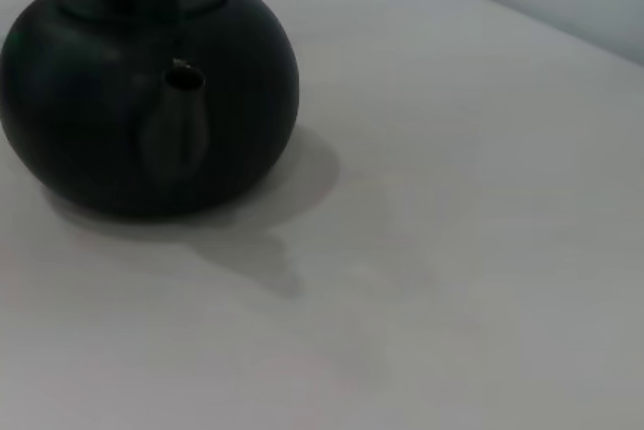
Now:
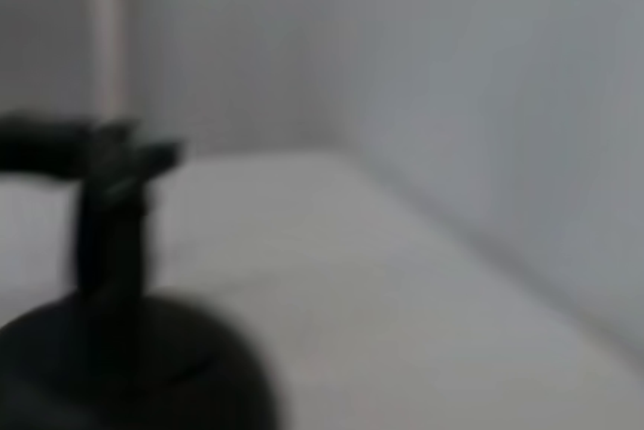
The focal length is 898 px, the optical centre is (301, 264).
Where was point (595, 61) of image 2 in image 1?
out of view
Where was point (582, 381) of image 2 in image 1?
[561, 59]
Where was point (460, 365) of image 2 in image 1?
[450, 55]
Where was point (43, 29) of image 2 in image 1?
out of view
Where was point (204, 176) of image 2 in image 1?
out of view
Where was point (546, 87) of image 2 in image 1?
out of view
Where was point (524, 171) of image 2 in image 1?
out of view
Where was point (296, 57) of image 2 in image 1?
out of view
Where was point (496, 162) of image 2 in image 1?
out of view
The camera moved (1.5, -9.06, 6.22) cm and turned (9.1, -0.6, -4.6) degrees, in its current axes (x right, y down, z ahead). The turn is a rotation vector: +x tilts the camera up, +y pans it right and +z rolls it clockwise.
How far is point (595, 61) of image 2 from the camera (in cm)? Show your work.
Match in image 1: out of view, so can't triangulate
Depth ≈ 52.2 cm
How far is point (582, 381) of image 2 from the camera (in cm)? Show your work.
Match in image 1: (561, 59)
Lens distortion: small
With the camera's turn undone = (561, 59) rotated by (-9.1, 0.6, 4.6) degrees = (575, 226)
Parallax in y = 226 - 381 = -155 px
Pixels from centre = 226 - 264 = -38 px
Depth = (focal length * move down - pixels from centre * move ahead) / parallax = (898 * (-9.06) - (-38) * 6.22) / (-155) = (-8135.88 - (-236.36)) / (-155) = -7899.52 / (-155) = 51.0 cm
